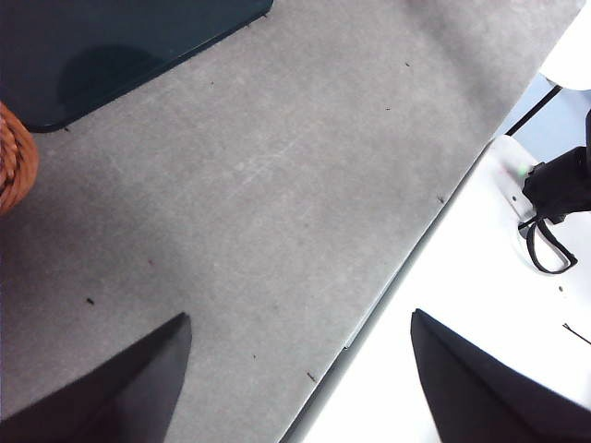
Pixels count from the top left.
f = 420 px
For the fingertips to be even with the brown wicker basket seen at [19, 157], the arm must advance 4.3 inches.
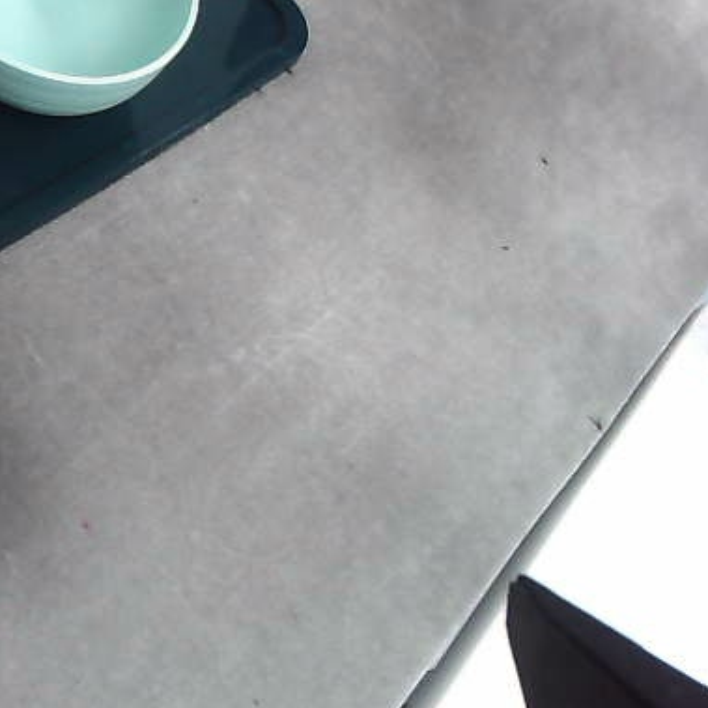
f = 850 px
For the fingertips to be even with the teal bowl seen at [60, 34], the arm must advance 12.7 inches.
